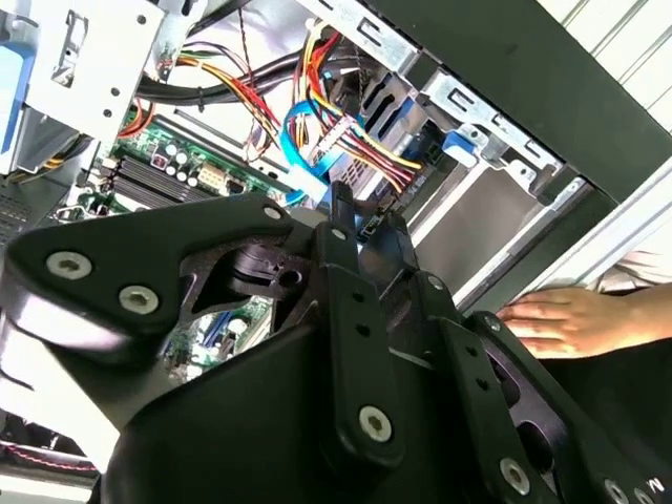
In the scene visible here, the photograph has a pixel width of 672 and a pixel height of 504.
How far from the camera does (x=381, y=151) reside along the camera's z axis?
194 mm

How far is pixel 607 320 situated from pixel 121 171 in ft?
1.697

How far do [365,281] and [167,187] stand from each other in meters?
0.282

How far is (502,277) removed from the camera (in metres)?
0.227

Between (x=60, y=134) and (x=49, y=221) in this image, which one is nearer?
(x=60, y=134)

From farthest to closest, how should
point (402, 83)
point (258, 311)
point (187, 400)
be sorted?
point (258, 311)
point (402, 83)
point (187, 400)

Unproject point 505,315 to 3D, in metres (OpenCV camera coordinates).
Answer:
(0.195, 0.075, 0.473)

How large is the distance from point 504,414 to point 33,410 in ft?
0.289

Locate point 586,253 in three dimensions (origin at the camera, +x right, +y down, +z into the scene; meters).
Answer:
(0.279, 0.004, 0.456)

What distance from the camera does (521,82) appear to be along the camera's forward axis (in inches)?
6.53

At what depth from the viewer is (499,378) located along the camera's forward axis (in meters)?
0.111

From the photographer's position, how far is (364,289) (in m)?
0.097

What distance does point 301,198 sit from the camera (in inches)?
12.21

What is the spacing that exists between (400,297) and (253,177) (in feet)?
0.837

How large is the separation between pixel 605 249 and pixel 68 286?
0.519m

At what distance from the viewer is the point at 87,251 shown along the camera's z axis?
71mm

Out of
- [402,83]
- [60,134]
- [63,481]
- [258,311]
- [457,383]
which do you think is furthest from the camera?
[258,311]

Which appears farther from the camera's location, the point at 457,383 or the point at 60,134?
the point at 60,134

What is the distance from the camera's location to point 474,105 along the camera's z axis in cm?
17.5

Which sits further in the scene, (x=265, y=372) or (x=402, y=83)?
(x=402, y=83)

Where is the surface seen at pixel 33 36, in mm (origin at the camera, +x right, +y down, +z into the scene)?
(-110, -78, 149)

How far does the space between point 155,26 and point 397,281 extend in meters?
0.128

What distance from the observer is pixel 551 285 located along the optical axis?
47.7 cm
